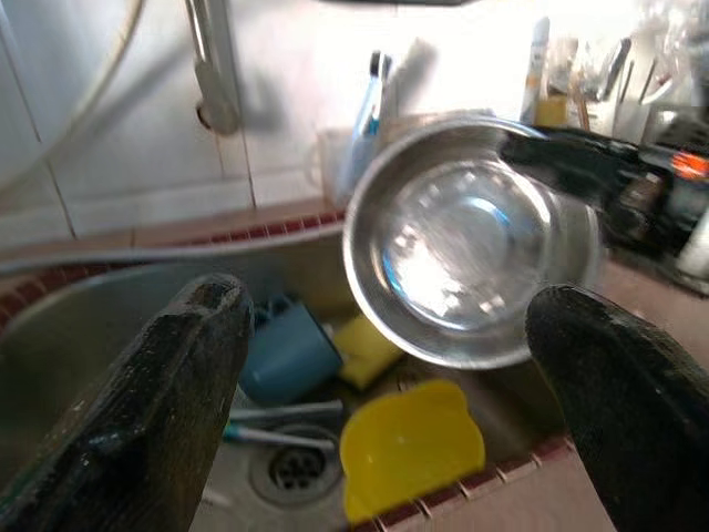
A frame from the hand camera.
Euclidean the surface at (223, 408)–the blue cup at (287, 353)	342 mm.
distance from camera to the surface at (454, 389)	382 mm.
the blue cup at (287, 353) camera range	421 mm.
